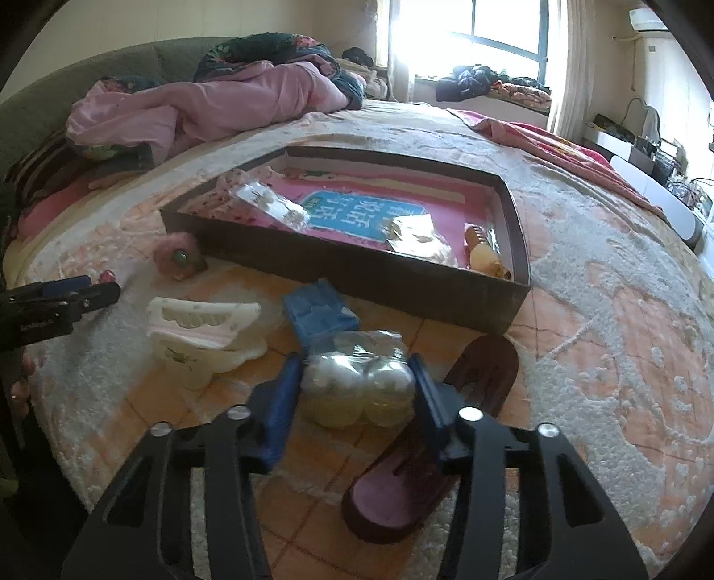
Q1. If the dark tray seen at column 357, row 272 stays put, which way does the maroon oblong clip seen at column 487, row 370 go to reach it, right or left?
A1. Left

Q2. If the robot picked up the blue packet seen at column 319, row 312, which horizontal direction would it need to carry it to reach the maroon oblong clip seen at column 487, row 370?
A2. Right

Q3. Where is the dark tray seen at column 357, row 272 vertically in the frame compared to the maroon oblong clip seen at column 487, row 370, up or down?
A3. Up

